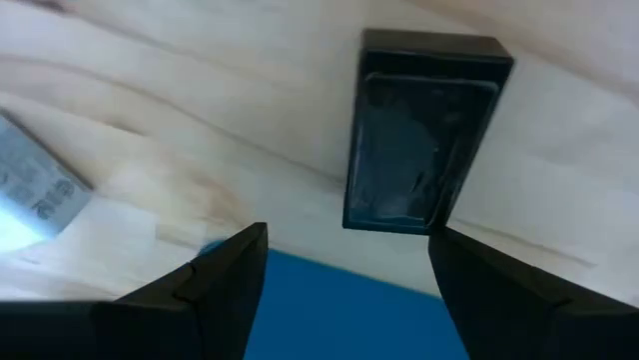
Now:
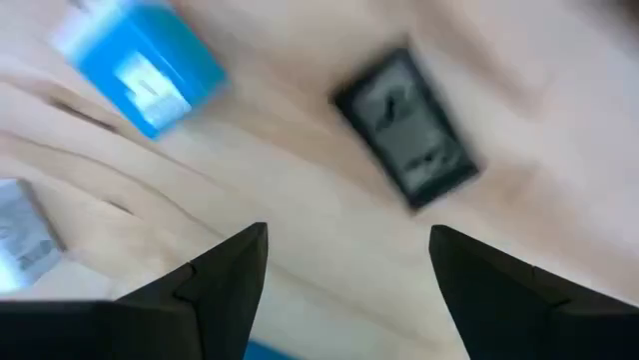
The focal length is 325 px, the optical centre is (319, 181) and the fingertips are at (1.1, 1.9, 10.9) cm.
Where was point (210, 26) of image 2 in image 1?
out of view
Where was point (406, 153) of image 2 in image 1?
out of view
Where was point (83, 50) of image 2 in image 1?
out of view
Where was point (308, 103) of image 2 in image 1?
out of view
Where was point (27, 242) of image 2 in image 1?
[36, 186]
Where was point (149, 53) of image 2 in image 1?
out of view
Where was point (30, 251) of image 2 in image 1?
[45, 196]
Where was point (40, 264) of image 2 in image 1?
[64, 209]
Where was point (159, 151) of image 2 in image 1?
[139, 32]
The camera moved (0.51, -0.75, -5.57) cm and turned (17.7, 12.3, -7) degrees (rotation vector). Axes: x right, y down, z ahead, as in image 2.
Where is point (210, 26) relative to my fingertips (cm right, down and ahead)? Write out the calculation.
In image 1: out of view, so can't triangulate
Depth by eye ≈ 12.2 cm
Right of the camera = (x - centre x) · depth / focal length = (210 - 319) · 12.2 / 325 = -4.1 cm
Down from the camera = (y - centre y) · depth / focal length = (26 - 181) · 12.2 / 325 = -5.8 cm
Offset = (right, down, depth) - fingertips = (-4.1, -5.8, 12.2) - (1.1, 1.9, 10.9) = (-5.2, -7.7, 1.3) cm
Is that point where the fingertips would close? no
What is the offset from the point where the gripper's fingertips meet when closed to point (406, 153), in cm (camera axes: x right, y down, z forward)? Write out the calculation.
In image 1: out of view, so can't triangulate
Depth by eye ≈ 13.6 cm
Right of the camera = (x - centre x) · depth / focal length = (406 - 319) · 13.6 / 325 = 3.6 cm
Down from the camera = (y - centre y) · depth / focal length = (153 - 181) · 13.6 / 325 = -1.2 cm
Offset = (right, down, depth) - fingertips = (3.6, -1.2, 13.6) - (1.1, 1.9, 10.9) = (2.5, -3.1, 2.7) cm
Is that point where the fingertips would close? no
